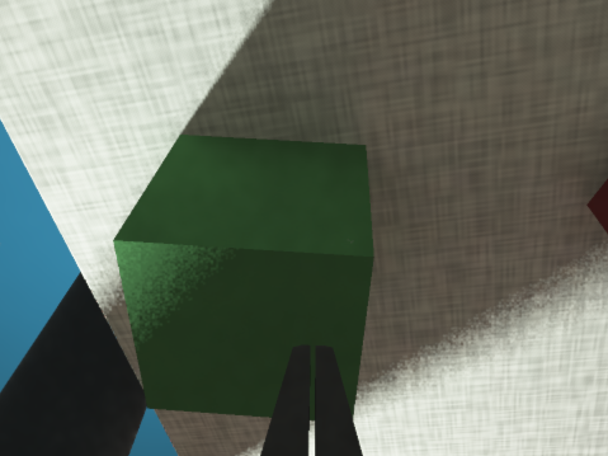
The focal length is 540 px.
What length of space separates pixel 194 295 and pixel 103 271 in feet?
0.283

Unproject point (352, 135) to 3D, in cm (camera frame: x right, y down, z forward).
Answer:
(1.4, -2.8, 16.0)

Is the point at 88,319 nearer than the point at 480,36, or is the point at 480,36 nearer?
the point at 480,36

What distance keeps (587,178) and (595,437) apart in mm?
130

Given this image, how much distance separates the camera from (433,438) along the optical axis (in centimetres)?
23.6

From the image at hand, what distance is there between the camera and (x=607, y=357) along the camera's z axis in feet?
0.665

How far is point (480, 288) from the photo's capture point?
0.619 feet

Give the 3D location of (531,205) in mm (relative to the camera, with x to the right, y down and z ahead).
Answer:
(72, -7, 169)

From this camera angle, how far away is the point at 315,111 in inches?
6.16

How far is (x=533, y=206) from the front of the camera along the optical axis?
169 mm

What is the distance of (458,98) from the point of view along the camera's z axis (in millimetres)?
152

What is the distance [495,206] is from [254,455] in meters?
0.163

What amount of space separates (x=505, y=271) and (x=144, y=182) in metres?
0.125

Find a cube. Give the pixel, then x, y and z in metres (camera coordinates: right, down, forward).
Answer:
(246, 269), at (-0.013, 0.009, 0.118)

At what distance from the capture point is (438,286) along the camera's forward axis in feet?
0.621

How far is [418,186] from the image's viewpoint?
16.8cm

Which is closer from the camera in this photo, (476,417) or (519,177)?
(519,177)

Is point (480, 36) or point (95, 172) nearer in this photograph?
point (480, 36)
